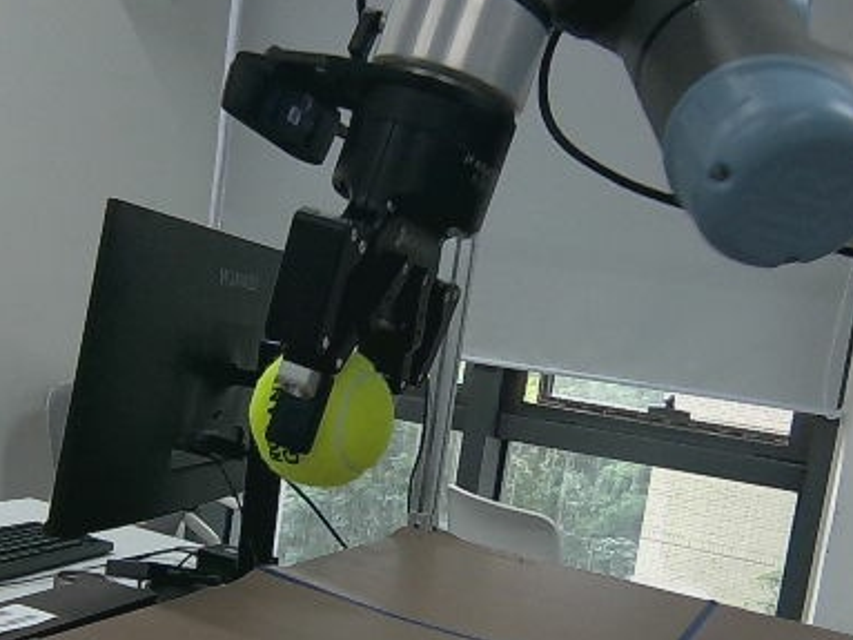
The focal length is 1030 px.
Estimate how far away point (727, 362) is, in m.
2.392
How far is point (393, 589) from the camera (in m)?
1.068
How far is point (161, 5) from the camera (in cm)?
256.6
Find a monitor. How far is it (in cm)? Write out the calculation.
Position in the image: (154, 444)
Edge pixels: (142, 520), (198, 225)
Span in pixels = √((198 - 142)² + (520 - 225)²) = 300 px
Actual span ≈ 31.5 cm
Depth = focal length × actual span / span in pixels = 1030 × 31.5 / 300 = 108.2 cm
